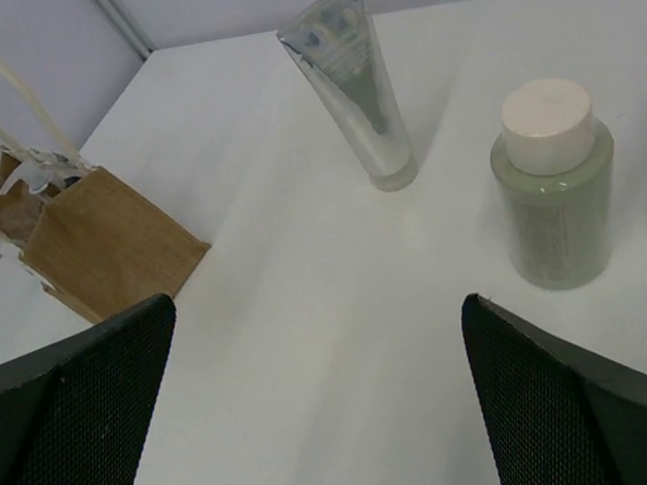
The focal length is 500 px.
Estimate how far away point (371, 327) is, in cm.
41.3
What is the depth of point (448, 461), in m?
0.333
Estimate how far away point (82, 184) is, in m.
0.450
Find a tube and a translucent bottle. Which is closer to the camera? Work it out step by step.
Tube: pixel (332, 42), depth ≈ 36.9 cm
Translucent bottle: pixel (551, 155), depth ≈ 26.9 cm
Depths: 26.9 < 36.9
Answer: translucent bottle
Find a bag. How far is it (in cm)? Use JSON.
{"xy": [98, 245], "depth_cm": 47.2}
